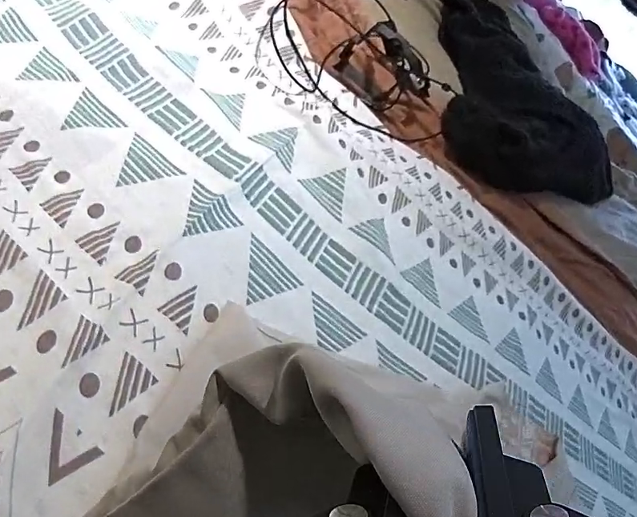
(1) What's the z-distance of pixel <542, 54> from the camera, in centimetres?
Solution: Pixel <542, 54> sits about 135.6 cm away.
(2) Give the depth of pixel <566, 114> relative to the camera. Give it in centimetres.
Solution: It's roughly 95.9 cm from the lens.
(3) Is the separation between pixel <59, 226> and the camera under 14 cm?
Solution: no
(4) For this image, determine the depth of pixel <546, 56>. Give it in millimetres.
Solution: Around 1376 mm.
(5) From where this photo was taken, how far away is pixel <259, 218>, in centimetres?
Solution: The depth is 49.9 cm.
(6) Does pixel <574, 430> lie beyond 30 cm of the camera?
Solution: yes
